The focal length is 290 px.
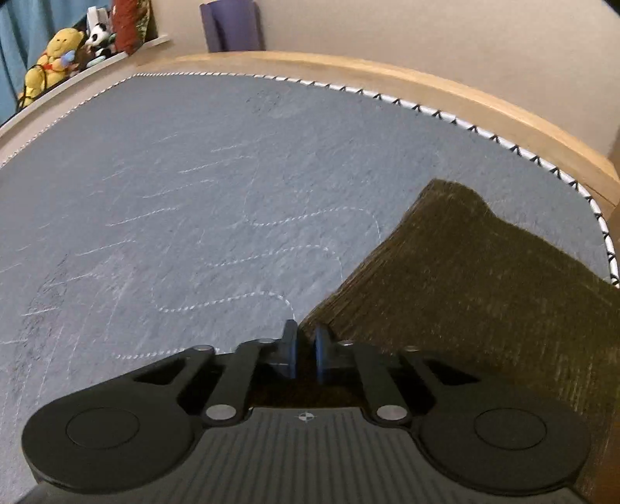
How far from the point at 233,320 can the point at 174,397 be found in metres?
0.12

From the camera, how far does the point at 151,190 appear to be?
288 millimetres

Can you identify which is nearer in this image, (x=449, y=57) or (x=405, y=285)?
(x=405, y=285)

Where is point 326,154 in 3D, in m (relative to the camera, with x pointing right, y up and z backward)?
(0.016, 0.113, -0.290)

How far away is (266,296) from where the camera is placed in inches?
7.43

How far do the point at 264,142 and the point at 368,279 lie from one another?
0.778 ft

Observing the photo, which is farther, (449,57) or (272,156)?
(449,57)

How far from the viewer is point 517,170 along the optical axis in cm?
25.2

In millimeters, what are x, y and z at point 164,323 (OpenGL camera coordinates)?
(-101, -42, -181)

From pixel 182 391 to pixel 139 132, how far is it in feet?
1.71

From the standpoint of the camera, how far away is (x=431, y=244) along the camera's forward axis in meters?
0.17

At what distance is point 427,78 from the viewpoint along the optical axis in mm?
345

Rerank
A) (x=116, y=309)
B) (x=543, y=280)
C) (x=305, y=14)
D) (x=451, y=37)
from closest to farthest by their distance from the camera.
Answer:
(x=543, y=280), (x=116, y=309), (x=451, y=37), (x=305, y=14)

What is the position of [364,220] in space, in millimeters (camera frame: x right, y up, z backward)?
(42, 33, -224)

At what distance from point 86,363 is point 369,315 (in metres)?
0.20

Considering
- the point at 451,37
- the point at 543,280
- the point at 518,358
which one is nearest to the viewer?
the point at 518,358

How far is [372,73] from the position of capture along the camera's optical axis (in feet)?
1.22

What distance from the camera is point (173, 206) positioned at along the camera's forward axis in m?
0.26

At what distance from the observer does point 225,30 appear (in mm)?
742

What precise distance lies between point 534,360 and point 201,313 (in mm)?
209

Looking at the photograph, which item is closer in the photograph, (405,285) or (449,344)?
(449,344)

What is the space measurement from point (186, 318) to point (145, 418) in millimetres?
138

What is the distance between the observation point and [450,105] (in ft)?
1.05
